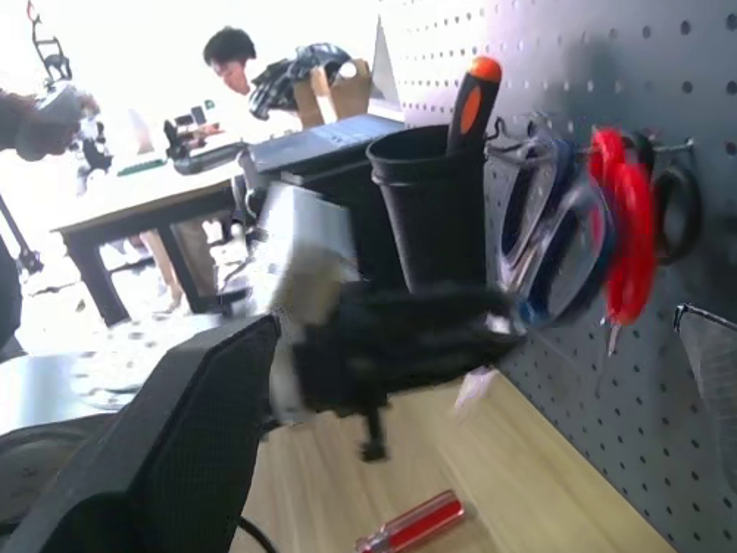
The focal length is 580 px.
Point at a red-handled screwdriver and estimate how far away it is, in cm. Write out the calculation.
Location: (478, 90)
Edges: (460, 151), (488, 58)
Span in the image = √((488 - 460)² + (151 - 58)²) = 97 px
Real span ≈ 6.0 cm
Depth = focal length · real span / span in the image = 580 · 6.0 / 97 = 35.9 cm
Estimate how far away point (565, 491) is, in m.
0.41
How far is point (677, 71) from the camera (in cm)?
25.1
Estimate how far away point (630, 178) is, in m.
0.25
